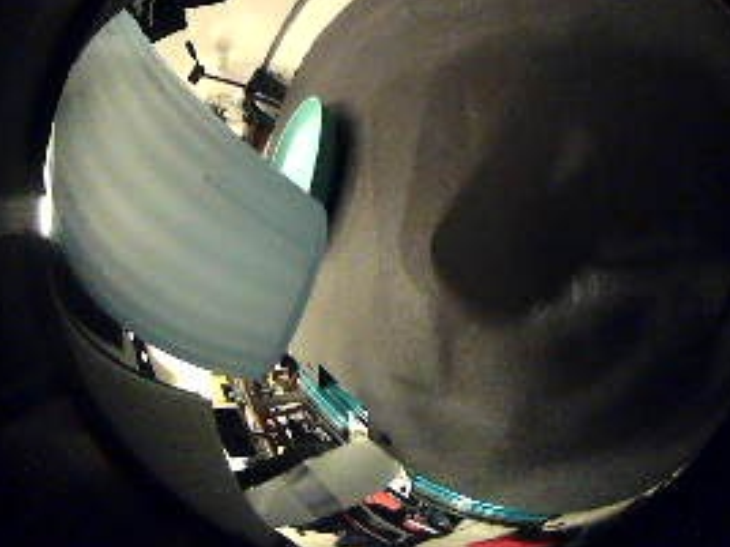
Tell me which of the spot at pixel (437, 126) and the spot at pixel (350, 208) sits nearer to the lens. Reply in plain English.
The spot at pixel (437, 126), it seems.
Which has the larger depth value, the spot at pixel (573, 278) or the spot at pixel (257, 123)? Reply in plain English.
The spot at pixel (257, 123) is the farther one.
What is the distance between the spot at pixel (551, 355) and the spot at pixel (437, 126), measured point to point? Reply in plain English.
Roughly 15.6 centimetres in a straight line.
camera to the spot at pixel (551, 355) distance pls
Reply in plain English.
The spot at pixel (551, 355) sits about 7.6 centimetres away.
